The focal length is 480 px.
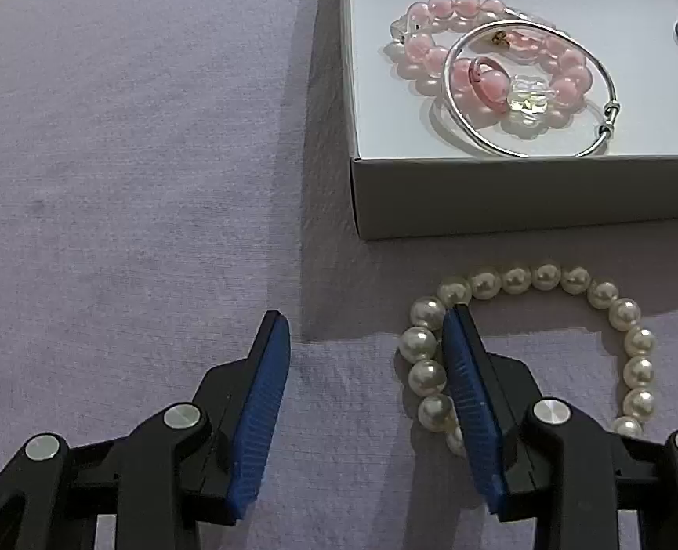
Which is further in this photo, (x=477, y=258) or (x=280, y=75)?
(x=280, y=75)

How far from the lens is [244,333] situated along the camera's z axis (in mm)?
134

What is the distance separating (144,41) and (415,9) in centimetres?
14.3

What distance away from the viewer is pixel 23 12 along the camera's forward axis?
0.275 m

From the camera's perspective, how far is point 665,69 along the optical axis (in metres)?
0.180

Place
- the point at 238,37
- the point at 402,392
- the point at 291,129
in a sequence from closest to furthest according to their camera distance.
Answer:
1. the point at 402,392
2. the point at 291,129
3. the point at 238,37

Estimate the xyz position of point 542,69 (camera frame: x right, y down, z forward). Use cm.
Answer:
(8.4, -8.3, 17.4)

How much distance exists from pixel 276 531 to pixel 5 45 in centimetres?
33.9

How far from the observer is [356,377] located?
125 millimetres

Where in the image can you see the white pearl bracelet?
(524,281)

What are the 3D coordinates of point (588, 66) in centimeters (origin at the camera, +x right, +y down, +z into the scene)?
(11.2, -9.1, 18.1)

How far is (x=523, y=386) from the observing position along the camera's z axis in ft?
0.292

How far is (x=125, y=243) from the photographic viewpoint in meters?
0.153

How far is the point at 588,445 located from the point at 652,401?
0.057 metres

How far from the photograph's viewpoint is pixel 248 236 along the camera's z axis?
0.494 ft

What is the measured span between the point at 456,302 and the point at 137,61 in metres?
0.194

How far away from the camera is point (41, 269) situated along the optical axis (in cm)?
15.0

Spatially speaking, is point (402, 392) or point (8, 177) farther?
point (8, 177)
